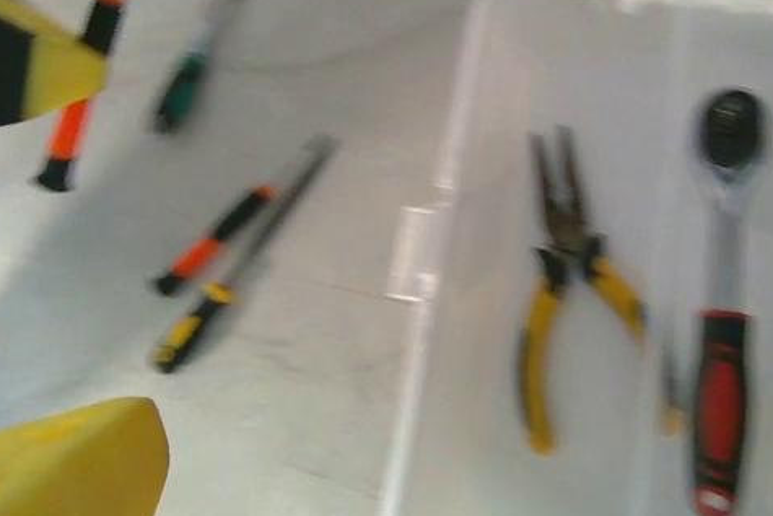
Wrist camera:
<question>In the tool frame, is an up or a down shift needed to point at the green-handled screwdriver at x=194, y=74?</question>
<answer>Down.</answer>
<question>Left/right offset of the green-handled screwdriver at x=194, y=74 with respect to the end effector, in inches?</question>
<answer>Left by 7.8 in.</answer>
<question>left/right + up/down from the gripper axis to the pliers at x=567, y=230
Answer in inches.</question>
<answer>Right by 1.8 in; down by 3.5 in.</answer>
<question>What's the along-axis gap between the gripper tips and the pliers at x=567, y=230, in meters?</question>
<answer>0.214 m.</answer>
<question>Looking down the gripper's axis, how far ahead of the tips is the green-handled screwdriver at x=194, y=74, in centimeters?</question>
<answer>36.9 cm.</answer>
